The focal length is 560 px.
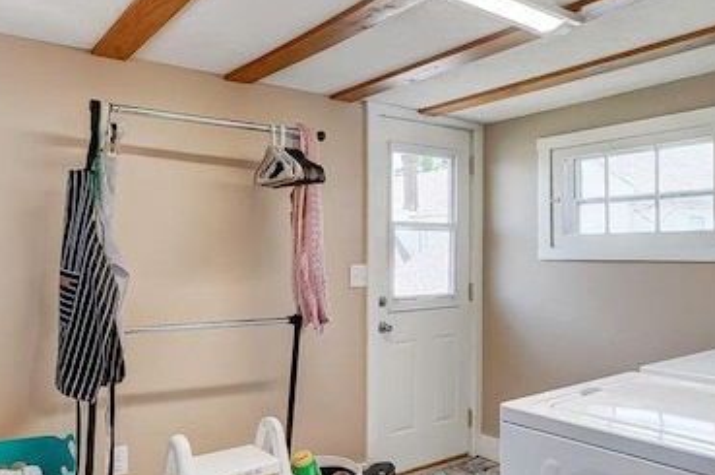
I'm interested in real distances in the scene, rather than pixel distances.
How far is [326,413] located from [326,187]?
1.22m

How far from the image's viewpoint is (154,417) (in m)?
2.37

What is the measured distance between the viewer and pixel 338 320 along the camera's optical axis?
3.12 meters

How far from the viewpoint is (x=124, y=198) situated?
7.57ft

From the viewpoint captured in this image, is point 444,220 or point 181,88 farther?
point 444,220

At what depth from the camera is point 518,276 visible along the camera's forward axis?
369 cm

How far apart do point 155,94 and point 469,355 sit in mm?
2578

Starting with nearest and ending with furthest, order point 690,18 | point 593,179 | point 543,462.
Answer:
point 543,462 < point 690,18 < point 593,179

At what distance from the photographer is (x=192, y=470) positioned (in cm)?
203

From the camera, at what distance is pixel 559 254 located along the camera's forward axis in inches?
137

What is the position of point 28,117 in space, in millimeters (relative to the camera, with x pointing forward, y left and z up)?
(2054, 1307, 478)

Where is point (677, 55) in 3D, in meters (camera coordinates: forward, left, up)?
(2.68, -1.32, 0.77)

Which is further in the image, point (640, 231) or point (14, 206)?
point (640, 231)

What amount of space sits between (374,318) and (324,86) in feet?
4.32

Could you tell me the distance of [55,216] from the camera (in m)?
2.10

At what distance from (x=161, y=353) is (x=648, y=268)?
2466 millimetres

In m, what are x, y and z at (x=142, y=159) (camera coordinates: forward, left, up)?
(2.36, 0.95, 0.34)

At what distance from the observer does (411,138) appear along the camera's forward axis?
11.4ft

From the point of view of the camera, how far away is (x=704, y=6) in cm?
220

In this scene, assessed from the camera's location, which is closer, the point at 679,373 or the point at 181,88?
the point at 679,373

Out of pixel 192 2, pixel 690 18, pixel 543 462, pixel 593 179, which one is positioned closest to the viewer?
pixel 543 462

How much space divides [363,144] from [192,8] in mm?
1471

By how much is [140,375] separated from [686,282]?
2.63m
